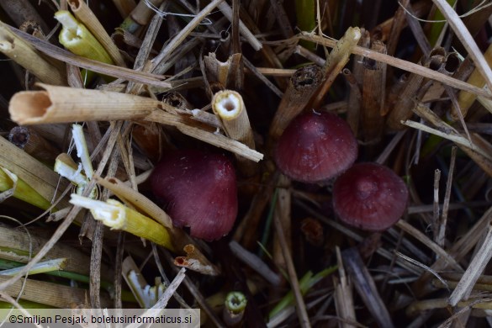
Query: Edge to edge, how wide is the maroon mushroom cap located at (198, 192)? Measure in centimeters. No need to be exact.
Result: 2 centimeters.
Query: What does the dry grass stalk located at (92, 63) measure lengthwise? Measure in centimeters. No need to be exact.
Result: 4 centimeters.
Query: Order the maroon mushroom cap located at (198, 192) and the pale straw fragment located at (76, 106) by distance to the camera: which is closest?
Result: The pale straw fragment.
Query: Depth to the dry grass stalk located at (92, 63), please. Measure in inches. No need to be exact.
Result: 7 inches.
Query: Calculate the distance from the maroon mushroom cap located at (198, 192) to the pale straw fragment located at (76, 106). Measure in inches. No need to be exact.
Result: 2 inches.
